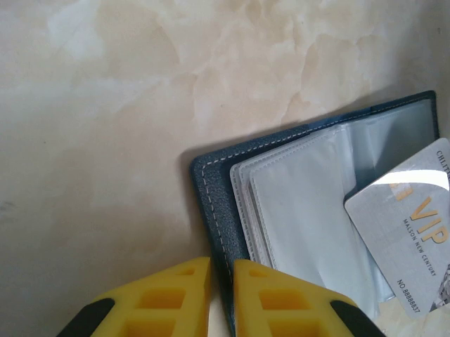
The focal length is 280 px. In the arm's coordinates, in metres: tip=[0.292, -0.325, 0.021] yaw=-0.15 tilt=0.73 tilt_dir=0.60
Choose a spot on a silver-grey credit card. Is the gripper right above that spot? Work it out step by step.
Silver-grey credit card: at (411, 239)
Where the gripper would land: (222, 271)
Error right in the picture ≈ 0.098 m
Error up in the picture ≈ 0.002 m
Picture right, in the arm's axes = (cos(yaw), sin(yaw)) = (cos(-0.15), sin(-0.15)) = (0.989, -0.149)
Picture up, in the arm's axes = (-sin(yaw), cos(yaw)) = (0.149, 0.989)
Move = error right × picture right + error up × picture up = 0.098 × (0.989, -0.149) + 0.002 × (0.149, 0.989) = (0.097, -0.013) m
New position = tip + move = (0.292, -0.325) + (0.097, -0.013) = (0.389, -0.338) m
Distance to move = √(0.097² + (-0.013)²) = 0.098 m
Lined up (within 0.02 m)? 0.098 ≥ 0.02, so no
